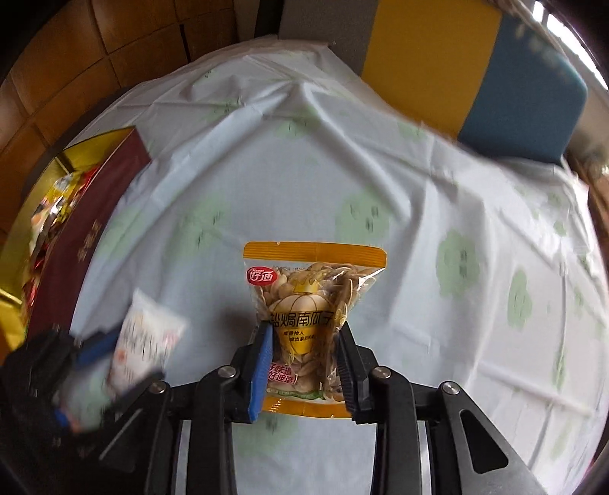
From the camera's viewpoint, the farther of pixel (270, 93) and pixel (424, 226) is pixel (270, 93).
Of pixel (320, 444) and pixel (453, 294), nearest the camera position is pixel (320, 444).
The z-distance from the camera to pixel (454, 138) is 54.6 cm.
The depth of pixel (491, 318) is 15.0 cm.
